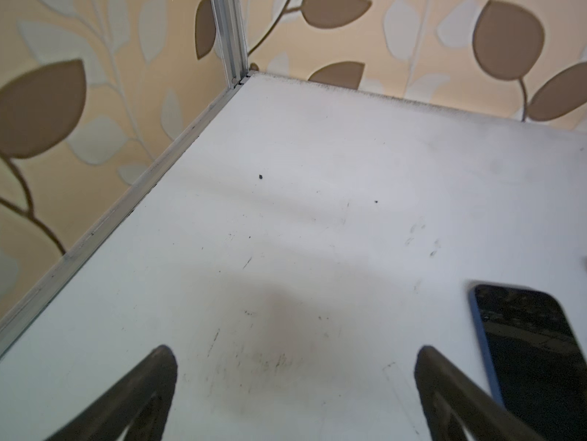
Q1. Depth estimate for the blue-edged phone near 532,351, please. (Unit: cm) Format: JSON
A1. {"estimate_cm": 18}

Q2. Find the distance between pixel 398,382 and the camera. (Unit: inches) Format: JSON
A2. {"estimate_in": 7}

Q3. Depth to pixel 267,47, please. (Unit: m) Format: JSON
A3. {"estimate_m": 0.46}

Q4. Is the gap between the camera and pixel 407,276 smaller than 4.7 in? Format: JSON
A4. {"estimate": false}

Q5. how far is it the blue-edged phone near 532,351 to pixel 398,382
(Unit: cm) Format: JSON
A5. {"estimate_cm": 11}

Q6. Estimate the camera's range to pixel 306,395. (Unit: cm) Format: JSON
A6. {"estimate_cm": 18}

